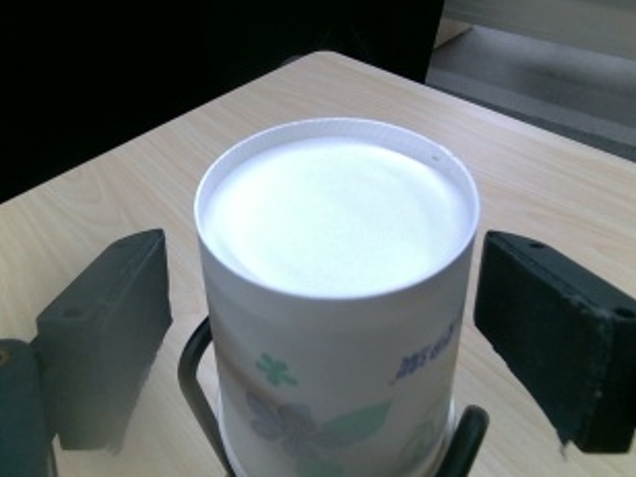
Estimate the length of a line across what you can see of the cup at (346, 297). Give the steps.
Real span ≈ 4.8 cm
Edge pixels: (207, 297), (463, 297)
Span in the image = 463 - 207 = 256 px
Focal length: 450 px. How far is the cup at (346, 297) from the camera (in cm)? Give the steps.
Depth = focal length · real span / span in the image = 450 · 4.8 / 256 = 8.4 cm
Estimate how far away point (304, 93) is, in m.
0.507
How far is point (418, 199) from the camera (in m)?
0.088
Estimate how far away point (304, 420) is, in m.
0.089
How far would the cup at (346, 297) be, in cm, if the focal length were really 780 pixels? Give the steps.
Depth = focal length · real span / span in the image = 780 · 4.8 / 256 = 14.6 cm
